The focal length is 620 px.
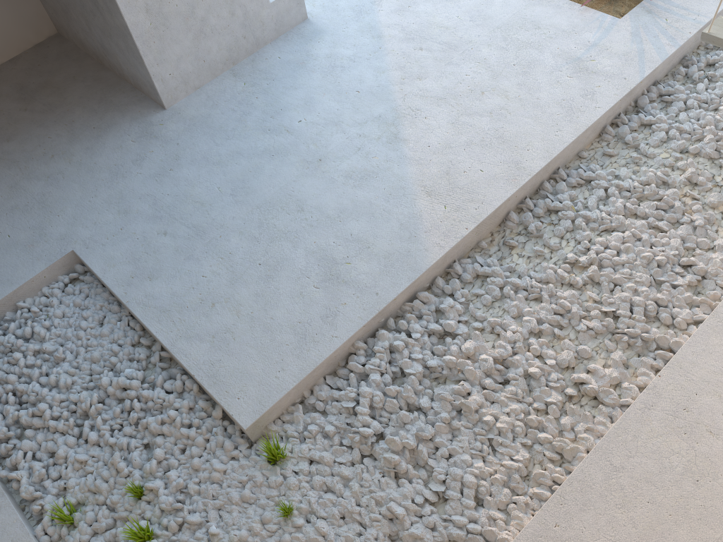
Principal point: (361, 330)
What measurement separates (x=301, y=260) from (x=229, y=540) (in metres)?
1.05

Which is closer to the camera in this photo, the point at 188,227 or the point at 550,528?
the point at 550,528

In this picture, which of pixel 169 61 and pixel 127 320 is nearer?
pixel 127 320

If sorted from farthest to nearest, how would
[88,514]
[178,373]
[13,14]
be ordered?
[13,14]
[178,373]
[88,514]

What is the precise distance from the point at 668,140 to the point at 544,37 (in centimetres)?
80

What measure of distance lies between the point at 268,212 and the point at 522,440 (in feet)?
4.46

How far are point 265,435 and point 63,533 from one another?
71 centimetres

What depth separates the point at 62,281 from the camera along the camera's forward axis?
2.63 m

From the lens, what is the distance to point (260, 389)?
2.12m

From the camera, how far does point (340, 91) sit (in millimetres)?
2950

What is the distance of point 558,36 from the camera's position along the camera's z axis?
9.75 feet

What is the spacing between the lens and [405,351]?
7.14ft

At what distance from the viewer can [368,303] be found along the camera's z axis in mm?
2258

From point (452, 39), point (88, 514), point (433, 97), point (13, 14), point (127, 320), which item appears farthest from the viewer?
point (13, 14)

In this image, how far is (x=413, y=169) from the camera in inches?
102

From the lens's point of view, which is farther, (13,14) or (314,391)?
(13,14)

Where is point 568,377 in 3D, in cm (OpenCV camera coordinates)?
(70, 16, 212)

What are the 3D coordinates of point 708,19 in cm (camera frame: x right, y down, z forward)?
(161, -144, 290)

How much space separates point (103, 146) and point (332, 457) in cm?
194

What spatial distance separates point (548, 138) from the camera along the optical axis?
2601 mm

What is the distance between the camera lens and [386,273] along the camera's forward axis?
91.4 inches

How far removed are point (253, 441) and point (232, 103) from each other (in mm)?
1735

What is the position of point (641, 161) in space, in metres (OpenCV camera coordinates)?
(1.18, -0.71, 2.62)
